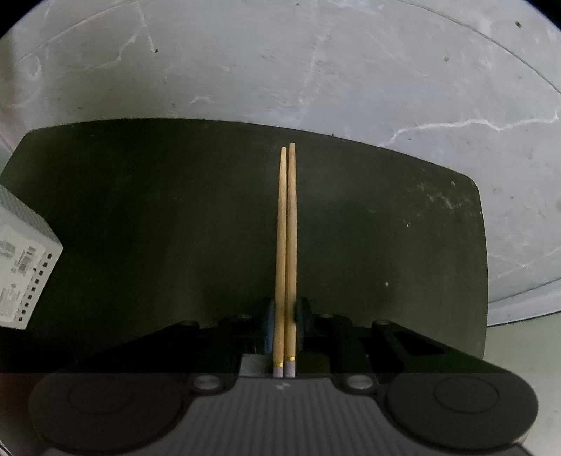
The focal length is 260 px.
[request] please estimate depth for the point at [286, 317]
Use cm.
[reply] 14 cm
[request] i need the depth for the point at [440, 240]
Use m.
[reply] 0.19 m
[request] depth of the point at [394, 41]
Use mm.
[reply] 121 mm
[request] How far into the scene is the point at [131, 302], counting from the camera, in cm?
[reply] 17 cm
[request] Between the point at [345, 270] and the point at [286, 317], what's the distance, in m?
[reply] 0.06 m
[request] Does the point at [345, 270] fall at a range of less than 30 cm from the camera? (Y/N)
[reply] Y
